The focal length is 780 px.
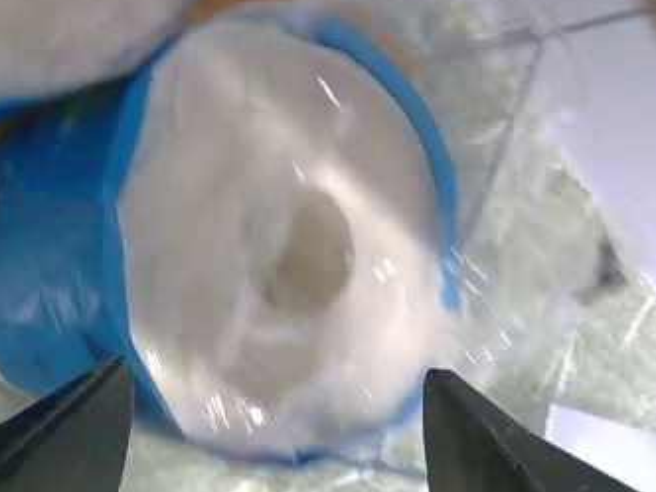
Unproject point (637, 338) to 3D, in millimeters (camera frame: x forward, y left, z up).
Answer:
(560, -223, -67)

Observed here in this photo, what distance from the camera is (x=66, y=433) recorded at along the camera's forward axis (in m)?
0.109

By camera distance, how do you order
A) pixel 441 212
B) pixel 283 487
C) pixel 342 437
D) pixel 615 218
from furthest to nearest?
pixel 615 218, pixel 283 487, pixel 441 212, pixel 342 437

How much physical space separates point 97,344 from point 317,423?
5.5 centimetres

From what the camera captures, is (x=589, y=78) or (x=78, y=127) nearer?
(x=78, y=127)

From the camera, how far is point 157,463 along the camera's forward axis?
0.958 ft

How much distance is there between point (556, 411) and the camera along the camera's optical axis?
405 mm

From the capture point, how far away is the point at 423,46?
1.323 ft

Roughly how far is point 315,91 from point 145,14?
4.6cm

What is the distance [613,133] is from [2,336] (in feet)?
1.266

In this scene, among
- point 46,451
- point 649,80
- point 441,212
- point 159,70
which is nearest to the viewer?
point 46,451

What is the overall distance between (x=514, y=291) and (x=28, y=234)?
13.08 inches

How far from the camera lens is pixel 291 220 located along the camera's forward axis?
0.591 ft

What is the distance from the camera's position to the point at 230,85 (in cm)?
17.1

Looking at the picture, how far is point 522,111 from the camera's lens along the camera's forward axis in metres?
0.463

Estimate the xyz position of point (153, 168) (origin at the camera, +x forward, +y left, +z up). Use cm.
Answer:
(15.9, 3.6, 1.6)

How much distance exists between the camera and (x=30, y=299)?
0.178 m

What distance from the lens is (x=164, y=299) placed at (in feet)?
0.523

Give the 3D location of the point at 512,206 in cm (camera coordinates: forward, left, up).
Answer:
(45.5, -10.7, 2.2)

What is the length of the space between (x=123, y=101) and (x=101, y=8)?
1.8 centimetres

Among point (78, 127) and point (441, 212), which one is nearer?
point (78, 127)

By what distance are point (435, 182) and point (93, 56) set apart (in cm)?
10.0

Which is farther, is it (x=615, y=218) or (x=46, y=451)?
(x=615, y=218)
